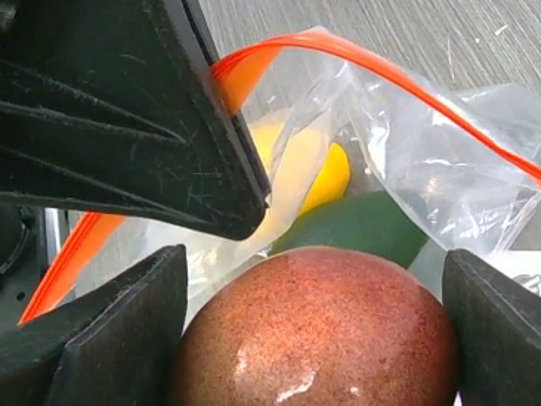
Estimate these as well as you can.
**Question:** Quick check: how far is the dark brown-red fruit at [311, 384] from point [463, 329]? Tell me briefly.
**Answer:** Around 0.042 m, point to point.

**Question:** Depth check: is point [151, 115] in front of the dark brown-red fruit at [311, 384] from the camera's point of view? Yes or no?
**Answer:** no

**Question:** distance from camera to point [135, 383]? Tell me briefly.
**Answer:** That's 0.114 m.

